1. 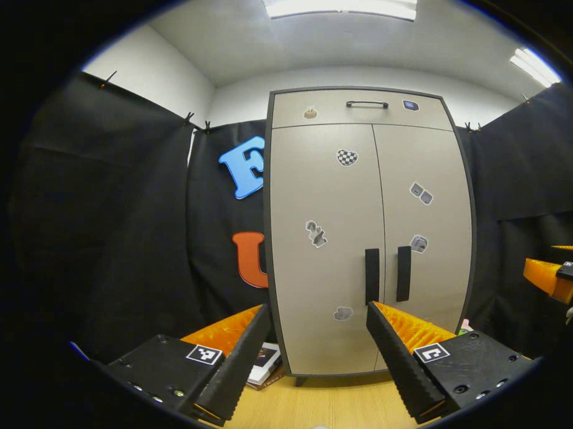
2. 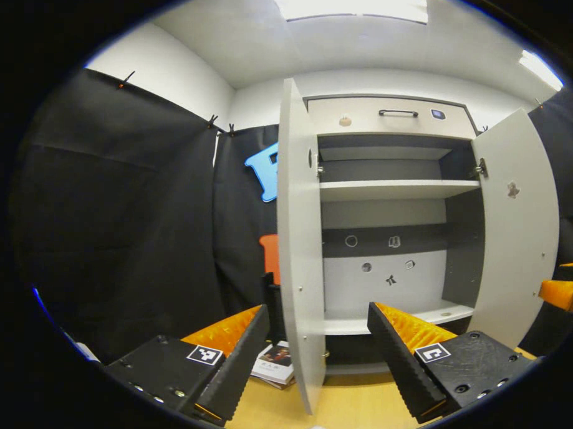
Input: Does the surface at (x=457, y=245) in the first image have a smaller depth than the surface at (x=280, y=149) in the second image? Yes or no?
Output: No
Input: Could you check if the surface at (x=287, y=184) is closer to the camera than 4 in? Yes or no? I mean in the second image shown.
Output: No
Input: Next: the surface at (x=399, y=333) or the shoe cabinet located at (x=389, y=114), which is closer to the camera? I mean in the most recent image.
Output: surface at (x=399, y=333)
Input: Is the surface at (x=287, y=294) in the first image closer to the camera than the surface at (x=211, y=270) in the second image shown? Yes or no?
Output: Yes
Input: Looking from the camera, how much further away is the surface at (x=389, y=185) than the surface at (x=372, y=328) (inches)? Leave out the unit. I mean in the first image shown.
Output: 11.5
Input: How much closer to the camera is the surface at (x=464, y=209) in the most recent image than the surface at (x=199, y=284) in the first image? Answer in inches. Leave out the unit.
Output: 18.7
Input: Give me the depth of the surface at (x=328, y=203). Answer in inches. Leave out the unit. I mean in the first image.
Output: 16.9
